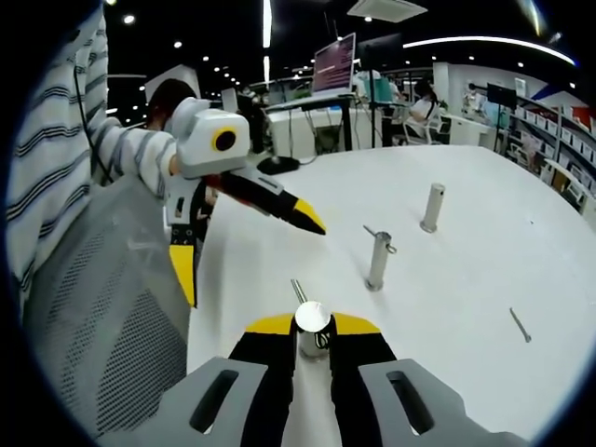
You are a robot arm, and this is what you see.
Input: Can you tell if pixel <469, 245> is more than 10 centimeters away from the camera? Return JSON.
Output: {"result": true}
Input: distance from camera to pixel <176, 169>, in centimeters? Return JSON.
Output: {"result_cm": 18.5}
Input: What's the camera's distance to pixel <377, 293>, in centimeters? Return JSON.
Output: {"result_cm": 17.3}
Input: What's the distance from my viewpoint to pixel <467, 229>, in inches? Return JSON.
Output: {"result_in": 8.7}
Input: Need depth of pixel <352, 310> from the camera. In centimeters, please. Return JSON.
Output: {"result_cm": 16.4}
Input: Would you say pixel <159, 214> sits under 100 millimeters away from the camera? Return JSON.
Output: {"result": false}
